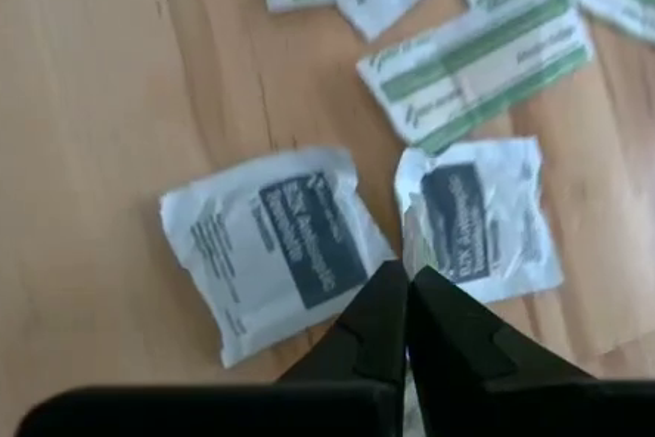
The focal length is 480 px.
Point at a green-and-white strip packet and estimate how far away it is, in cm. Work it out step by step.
Position in the image: (449, 78)
Opposite edges: (457, 20), (503, 111)
Span in the image = √((503 - 457)² + (111 - 20)²) = 102 px
True span ≈ 3.3 cm
Distance = focal length · true span / span in the image = 480 · 3.3 / 102 = 15.5 cm
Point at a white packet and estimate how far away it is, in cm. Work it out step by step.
Position in the image: (282, 248)
Opposite edges: (195, 281), (363, 206)
Span in the image = √((363 - 195)² + (281 - 206)²) = 184 px
True span ≈ 5.0 cm
Distance = focal length · true span / span in the image = 480 · 5.0 / 184 = 13.0 cm
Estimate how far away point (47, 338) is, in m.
0.114
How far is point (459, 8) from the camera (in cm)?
15.8
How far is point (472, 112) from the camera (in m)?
0.155
